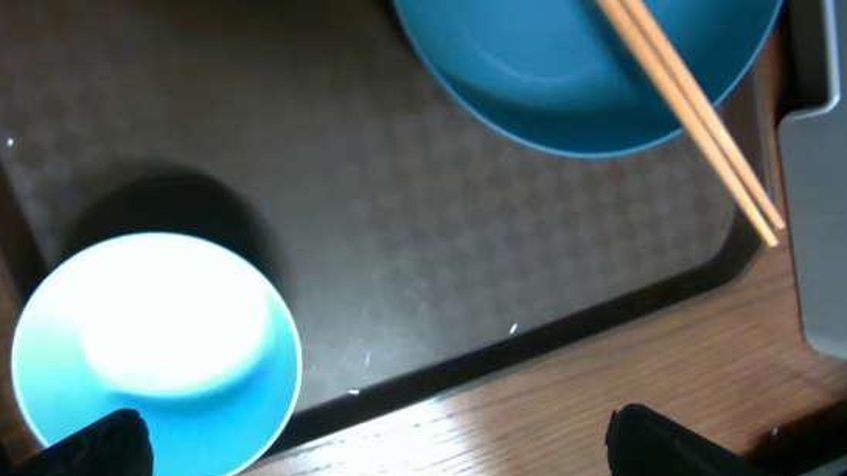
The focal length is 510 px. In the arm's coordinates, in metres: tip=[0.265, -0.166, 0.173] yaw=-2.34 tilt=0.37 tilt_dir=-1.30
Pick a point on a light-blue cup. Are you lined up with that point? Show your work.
Light-blue cup: pixel (156, 330)
Where the gripper would land: (308, 272)
Gap right in the image ~ -0.078 m
Gap up in the image ~ -0.028 m
Image right, in the arm's axes = (cos(yaw), sin(yaw)) = (cos(-2.34), sin(-2.34)) = (-0.696, -0.718)
Image up, in the arm's axes = (-sin(yaw), cos(yaw)) = (0.718, -0.696)
Move = gap right * image right + gap up * image up = -0.078 * (-0.696, -0.718) + (-0.028) * (0.718, -0.696) = (0.034, 0.075) m
Goal = tip + move = (0.265, -0.166) + (0.034, 0.075) = (0.299, -0.091) m
Distance to move = sqrt(0.034**2 + 0.075**2) = 0.082 m
Lined up (within 0.02 m)? 0.082 >= 0.02, so no
